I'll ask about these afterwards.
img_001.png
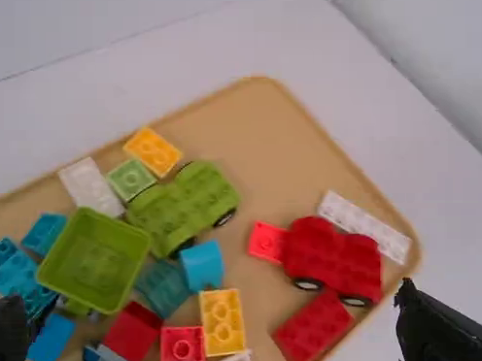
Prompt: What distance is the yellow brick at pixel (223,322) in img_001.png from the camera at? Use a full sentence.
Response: The yellow brick at pixel (223,322) in img_001.png is at a depth of 0.297 meters.

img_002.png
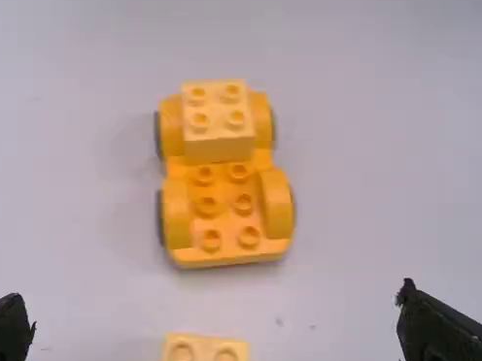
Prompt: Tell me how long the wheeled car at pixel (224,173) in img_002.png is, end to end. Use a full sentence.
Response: The true length of the wheeled car at pixel (224,173) in img_002.png, not its pixel size, is 0.088 meters.

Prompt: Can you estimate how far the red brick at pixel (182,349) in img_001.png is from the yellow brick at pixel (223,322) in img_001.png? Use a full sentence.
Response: As the crow flies, the yellow brick at pixel (223,322) in img_001.png to the red brick at pixel (182,349) in img_001.png is 0.037 meters.

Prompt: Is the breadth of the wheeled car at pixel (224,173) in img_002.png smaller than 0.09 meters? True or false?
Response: true

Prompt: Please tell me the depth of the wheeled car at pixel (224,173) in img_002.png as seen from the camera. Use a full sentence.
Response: From where the picture was taken, the wheeled car at pixel (224,173) in img_002.png is about 0.178 meters away.

